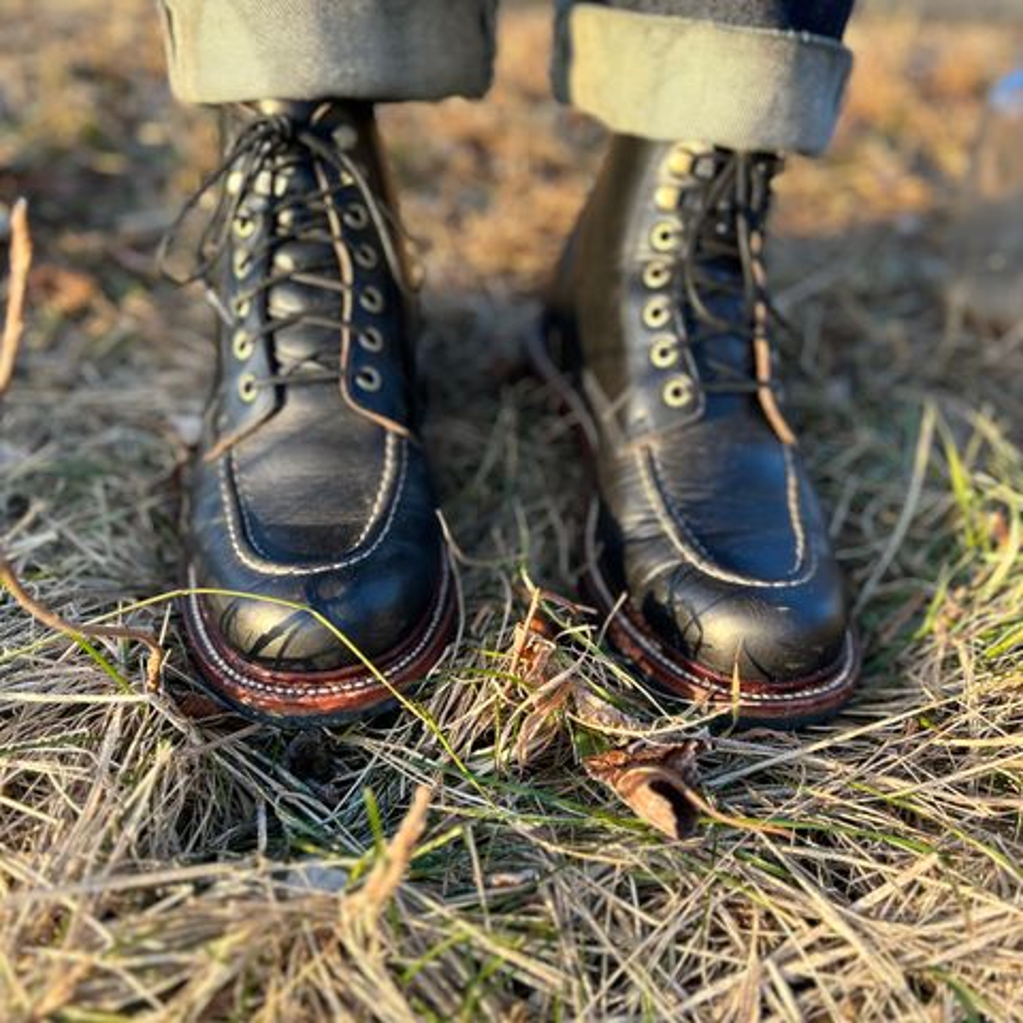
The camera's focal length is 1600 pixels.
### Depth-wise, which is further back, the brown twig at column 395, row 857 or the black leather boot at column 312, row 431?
the black leather boot

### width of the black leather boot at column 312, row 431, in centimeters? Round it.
9 centimeters

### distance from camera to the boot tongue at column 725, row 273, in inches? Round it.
29 inches

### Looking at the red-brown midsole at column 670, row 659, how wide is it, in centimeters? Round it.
9 centimeters

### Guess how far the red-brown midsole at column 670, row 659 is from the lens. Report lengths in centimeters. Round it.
66 centimeters

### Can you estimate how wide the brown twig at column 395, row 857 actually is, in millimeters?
9 millimeters

